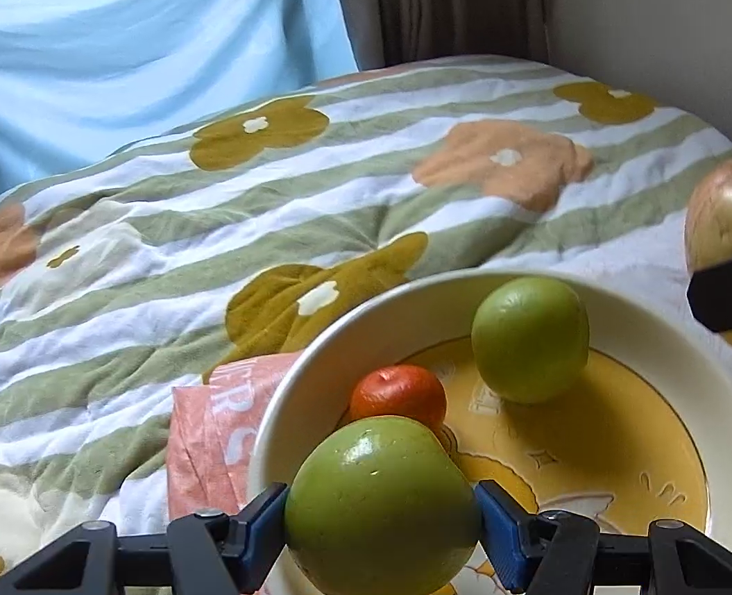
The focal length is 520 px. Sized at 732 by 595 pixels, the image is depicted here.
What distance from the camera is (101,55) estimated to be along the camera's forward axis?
45.06 inches

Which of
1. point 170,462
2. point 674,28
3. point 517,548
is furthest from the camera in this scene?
point 674,28

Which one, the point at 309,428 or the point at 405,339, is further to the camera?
the point at 405,339

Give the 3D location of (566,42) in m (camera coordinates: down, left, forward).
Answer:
(-0.764, -0.565, 1.299)

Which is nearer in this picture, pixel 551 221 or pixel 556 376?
pixel 556 376

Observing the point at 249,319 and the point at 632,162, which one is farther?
the point at 632,162

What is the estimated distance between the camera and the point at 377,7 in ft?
4.189

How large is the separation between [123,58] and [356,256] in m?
1.008

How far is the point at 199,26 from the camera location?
1.224 metres

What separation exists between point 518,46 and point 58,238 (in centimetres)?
132.2

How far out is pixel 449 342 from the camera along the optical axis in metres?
0.248

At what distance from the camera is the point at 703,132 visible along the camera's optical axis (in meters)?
0.762

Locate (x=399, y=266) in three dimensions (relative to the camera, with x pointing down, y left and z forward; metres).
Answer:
(-0.036, -0.038, 0.599)

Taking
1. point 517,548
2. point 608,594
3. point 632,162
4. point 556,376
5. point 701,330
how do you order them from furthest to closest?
point 632,162, point 701,330, point 556,376, point 608,594, point 517,548

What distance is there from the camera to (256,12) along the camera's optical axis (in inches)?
50.10

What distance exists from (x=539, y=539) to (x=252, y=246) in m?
0.648

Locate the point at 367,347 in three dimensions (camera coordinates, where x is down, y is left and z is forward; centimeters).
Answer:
(2.2, -0.1, 23.1)

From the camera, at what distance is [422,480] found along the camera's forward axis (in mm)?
119

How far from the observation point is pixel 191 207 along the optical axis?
797mm

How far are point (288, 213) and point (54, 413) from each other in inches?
16.66

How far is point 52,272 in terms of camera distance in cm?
73.2

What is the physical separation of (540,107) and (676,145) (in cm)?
29.2

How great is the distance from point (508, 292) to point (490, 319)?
15 millimetres
